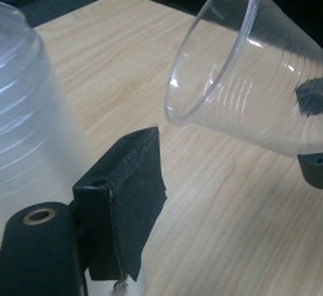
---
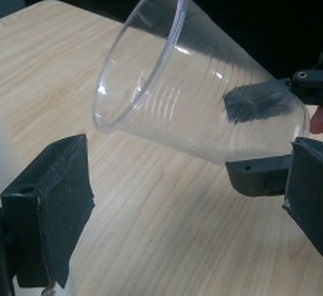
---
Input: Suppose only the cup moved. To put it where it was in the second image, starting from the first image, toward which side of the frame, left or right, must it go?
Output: Left.
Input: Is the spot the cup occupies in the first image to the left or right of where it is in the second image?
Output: Right.
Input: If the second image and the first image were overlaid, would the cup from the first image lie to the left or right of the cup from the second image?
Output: Right.
